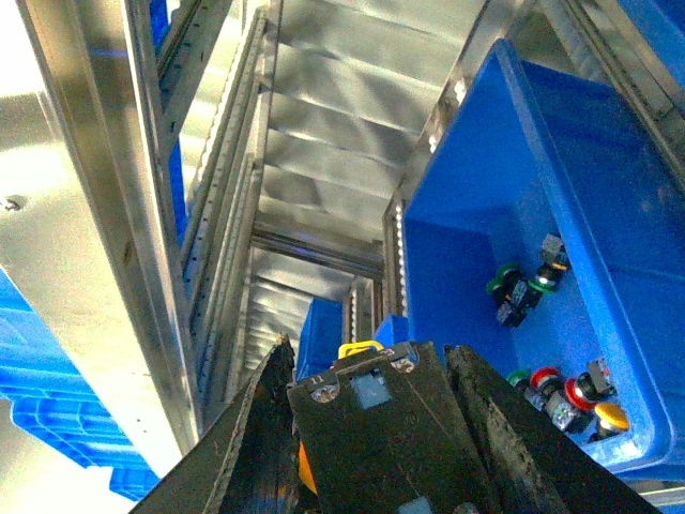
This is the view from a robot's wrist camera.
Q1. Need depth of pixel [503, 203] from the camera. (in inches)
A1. approximately 29in

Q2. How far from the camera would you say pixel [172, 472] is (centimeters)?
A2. approximately 6cm

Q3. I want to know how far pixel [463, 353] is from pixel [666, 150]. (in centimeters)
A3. approximately 51cm

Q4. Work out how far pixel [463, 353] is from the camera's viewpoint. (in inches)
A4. approximately 4in

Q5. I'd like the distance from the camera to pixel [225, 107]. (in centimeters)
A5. approximately 82cm

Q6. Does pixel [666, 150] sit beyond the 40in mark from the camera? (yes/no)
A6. no

